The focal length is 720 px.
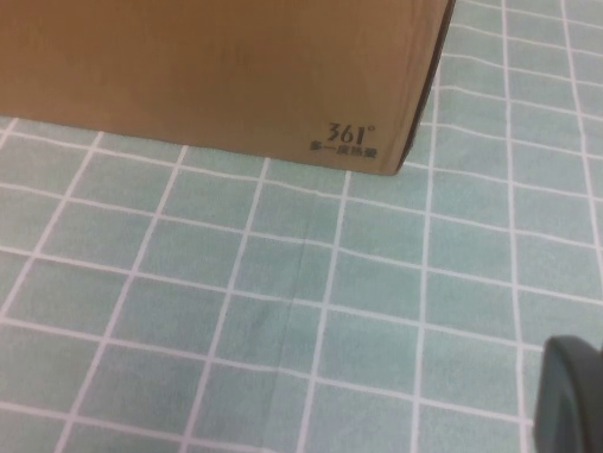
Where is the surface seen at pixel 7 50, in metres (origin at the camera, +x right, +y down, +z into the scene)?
(-0.155, -0.093, 0.396)

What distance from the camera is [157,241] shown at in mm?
385

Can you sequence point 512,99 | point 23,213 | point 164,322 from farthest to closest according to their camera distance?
point 512,99 → point 23,213 → point 164,322

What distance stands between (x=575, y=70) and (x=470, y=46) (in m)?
0.077

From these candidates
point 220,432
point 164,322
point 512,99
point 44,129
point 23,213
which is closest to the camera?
point 220,432

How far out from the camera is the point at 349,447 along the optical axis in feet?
1.034

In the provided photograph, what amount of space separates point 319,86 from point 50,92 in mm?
153

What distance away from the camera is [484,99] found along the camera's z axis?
19.37 inches

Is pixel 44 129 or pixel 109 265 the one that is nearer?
pixel 109 265

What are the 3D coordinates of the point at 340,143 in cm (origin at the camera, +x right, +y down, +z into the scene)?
(2.2, -4.8, 41.6)

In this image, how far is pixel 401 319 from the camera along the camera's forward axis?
0.364 metres

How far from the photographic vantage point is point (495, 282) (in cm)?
38.6

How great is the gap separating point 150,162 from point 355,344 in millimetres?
165

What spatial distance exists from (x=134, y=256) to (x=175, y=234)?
0.081 ft

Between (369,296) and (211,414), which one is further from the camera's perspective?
(369,296)

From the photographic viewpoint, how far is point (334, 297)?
36.9 cm

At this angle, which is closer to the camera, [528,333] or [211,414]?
[211,414]

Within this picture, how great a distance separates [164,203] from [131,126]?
0.057 metres

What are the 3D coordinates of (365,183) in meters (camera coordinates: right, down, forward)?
(0.038, -0.025, 0.428)

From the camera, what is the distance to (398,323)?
36.2 centimetres

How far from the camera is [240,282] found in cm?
37.1

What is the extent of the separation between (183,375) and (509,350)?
161 mm

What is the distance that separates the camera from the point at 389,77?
0.373 meters
